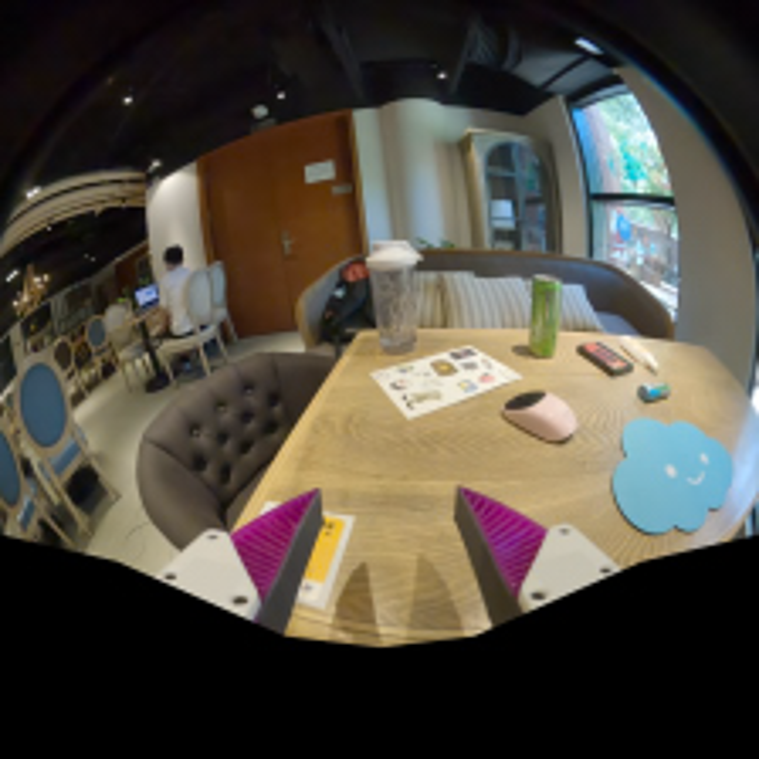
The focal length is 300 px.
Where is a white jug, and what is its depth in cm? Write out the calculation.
Location: (394, 296)
Opposite edges: (374, 296), (415, 296)
Apparent size = 415 - 374 = 41 px
Physical size ≈ 7.6 cm
Depth = focal length * physical size / apparent size = 300 * 7.6 / 41 = 55.6 cm
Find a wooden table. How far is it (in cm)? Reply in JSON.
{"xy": [425, 469], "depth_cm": 31.2}
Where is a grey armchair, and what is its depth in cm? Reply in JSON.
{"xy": [225, 432], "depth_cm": 64.2}
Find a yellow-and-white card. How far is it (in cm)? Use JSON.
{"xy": [323, 567], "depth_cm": 21.6}
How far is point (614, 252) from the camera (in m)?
1.586
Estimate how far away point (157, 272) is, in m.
2.872
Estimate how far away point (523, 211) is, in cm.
211.0
